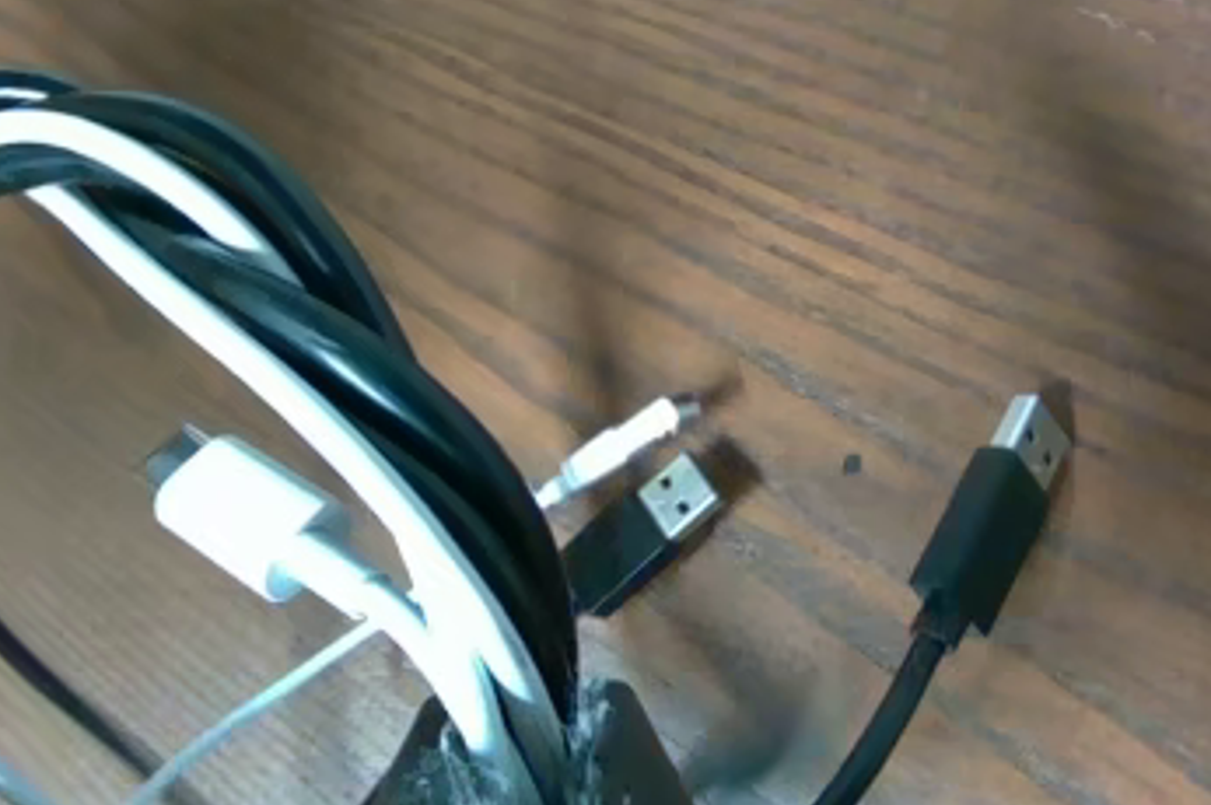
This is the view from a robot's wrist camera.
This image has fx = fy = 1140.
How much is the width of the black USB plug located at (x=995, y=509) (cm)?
1.4 cm
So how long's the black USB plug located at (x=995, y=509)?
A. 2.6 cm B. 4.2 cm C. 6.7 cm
B
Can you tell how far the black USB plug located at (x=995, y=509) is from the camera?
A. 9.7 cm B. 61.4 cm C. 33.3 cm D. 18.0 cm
D
